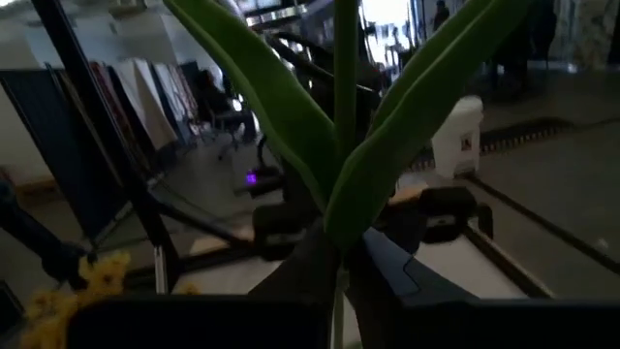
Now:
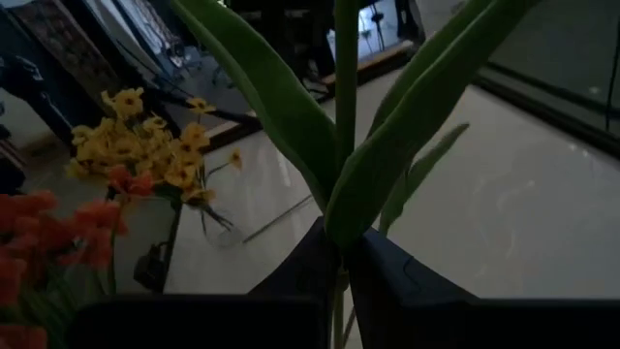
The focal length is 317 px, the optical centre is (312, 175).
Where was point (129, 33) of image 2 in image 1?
[156, 99]
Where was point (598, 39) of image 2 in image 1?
[600, 186]
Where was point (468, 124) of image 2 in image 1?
hidden
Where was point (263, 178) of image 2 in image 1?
hidden
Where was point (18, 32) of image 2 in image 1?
[56, 88]
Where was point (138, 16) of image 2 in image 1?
[169, 85]
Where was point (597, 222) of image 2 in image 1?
out of view
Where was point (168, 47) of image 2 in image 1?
[190, 116]
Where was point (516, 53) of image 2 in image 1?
[521, 185]
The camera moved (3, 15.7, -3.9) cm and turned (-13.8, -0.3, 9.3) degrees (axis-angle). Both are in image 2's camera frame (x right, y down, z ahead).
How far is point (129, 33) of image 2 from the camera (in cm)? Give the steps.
In image 1: (156, 99)
Lens distortion: small
Without the rotation = (156, 99) rotated by (13.8, 0.3, -9.3) degrees = (128, 42)
Parallax in y = 42 − 33 = 9 px, too small to triangulate
Estimated depth ≈ 448.0 cm
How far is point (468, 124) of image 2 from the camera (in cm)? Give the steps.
In image 1: hidden, so can't triangulate
Estimated depth ≈ 58.9 cm
